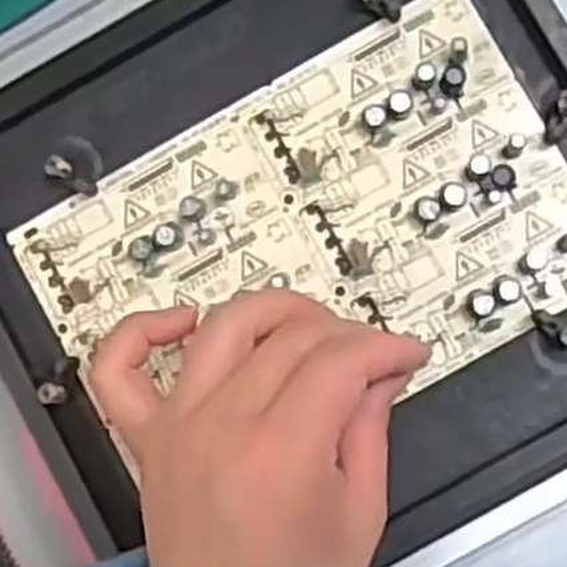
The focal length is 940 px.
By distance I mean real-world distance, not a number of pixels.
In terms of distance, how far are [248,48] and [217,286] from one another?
0.320 ft

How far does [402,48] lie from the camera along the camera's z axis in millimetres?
373

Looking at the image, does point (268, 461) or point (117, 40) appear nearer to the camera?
point (268, 461)

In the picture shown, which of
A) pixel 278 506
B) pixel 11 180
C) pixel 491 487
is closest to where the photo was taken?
pixel 278 506

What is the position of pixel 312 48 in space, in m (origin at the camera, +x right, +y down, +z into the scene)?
(0.012, -0.095, 0.380)

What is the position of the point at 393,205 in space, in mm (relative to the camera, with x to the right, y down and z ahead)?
(44, -31, 371)

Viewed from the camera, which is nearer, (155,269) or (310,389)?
(310,389)

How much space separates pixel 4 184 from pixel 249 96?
0.107m

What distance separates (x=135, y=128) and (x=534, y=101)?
16.0 centimetres

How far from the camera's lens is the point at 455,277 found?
14.46 inches

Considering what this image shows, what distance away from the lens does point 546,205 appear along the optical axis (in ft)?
1.191

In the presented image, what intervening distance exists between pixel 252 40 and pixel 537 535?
22.3cm

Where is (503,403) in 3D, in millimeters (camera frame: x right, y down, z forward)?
(86, 47, 364)

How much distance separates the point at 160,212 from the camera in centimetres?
38.3

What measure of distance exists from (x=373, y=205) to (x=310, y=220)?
0.026m

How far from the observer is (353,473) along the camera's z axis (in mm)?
330

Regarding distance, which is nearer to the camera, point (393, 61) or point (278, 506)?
point (278, 506)

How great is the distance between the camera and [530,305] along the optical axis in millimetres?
362

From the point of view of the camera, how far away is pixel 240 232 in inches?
14.92

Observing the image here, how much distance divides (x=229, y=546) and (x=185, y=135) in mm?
168

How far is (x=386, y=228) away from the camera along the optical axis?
0.371 m

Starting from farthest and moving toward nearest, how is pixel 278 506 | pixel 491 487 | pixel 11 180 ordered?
pixel 11 180 → pixel 491 487 → pixel 278 506

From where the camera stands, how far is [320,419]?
29.7 cm
